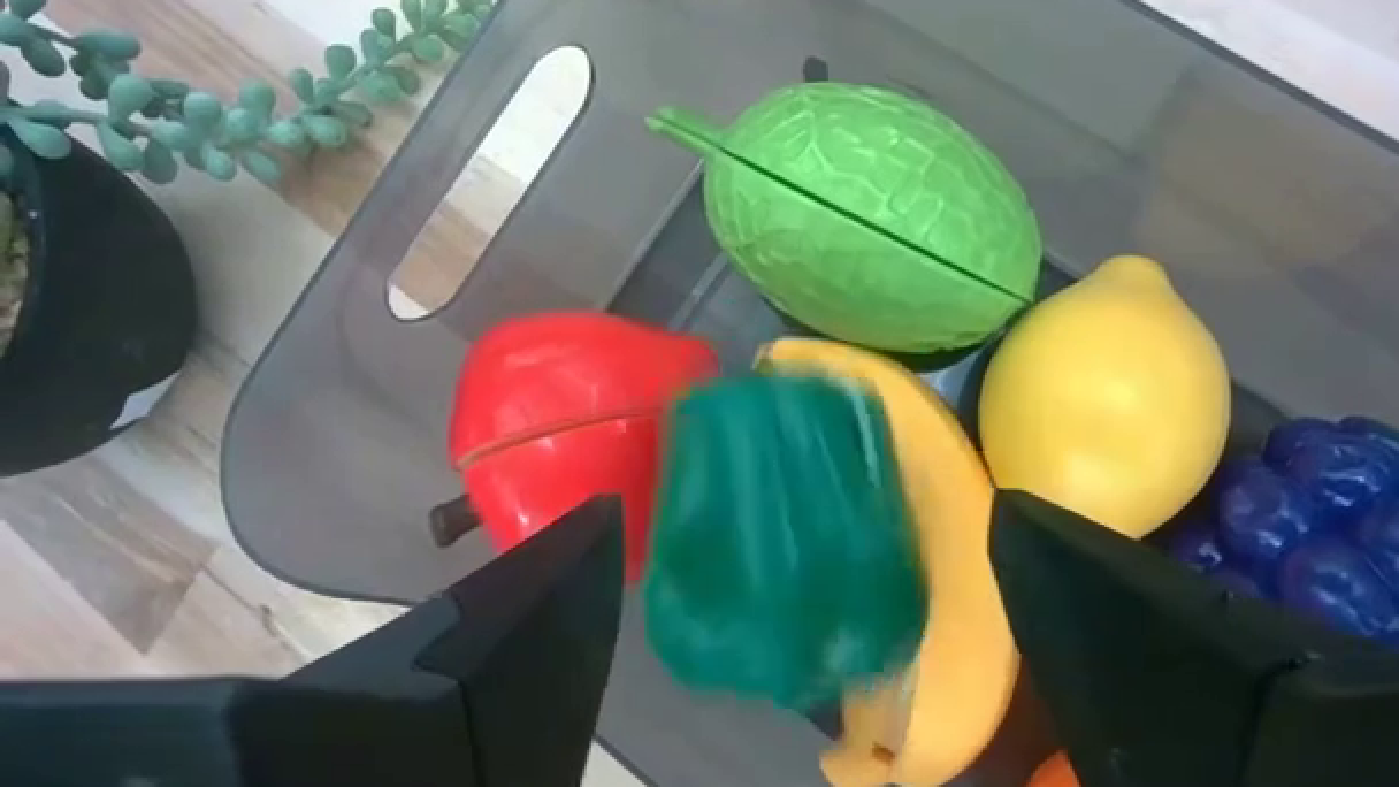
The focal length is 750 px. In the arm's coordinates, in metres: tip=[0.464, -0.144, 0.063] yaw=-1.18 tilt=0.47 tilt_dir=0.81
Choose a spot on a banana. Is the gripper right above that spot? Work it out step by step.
Banana: pixel (923, 721)
Going straight down, the gripper lands at: (811, 519)
Offset right in the picture ≈ 0.017 m
Offset up in the picture ≈ -0.040 m
Picture right, in the arm's axes = (cos(yaw), sin(yaw)) = (cos(-1.18), sin(-1.18)) = (0.381, -0.925)
Picture up, in the arm's axes = (-sin(yaw), cos(yaw)) = (0.925, 0.381)
Move = offset right · picture right + offset up · picture up = 0.017 · (0.381, -0.925) + (-0.040) · (0.925, 0.381) = (-0.031, -0.031) m
Target = tip + move = (0.464, -0.144) + (-0.031, -0.031) = (0.433, -0.175) m
Length of the move = √((-0.031)² + (-0.031)²) = 0.044 m
Lined up (within 0.02 m)? 0.044 ≥ 0.02, so no
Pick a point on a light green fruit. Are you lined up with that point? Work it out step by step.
Light green fruit: pixel (866, 205)
Going straight down, the gripper lands at: (811, 519)
Offset right in the picture ≈ 0.007 m
Offset up in the picture ≈ 0.053 m
Picture right, in the arm's axes = (cos(yaw), sin(yaw)) = (cos(-1.18), sin(-1.18)) = (0.381, -0.925)
Picture up, in the arm's axes = (-sin(yaw), cos(yaw)) = (0.925, 0.381)
Move = offset right · picture right + offset up · picture up = 0.007 · (0.381, -0.925) + 0.053 · (0.925, 0.381) = (0.052, 0.014) m
Target = tip + move = (0.464, -0.144) + (0.052, 0.014) = (0.516, -0.130) m
Length of the move = √(0.052² + 0.014²) = 0.054 m
Lined up (within 0.02 m)? 0.054 ≥ 0.02, so no
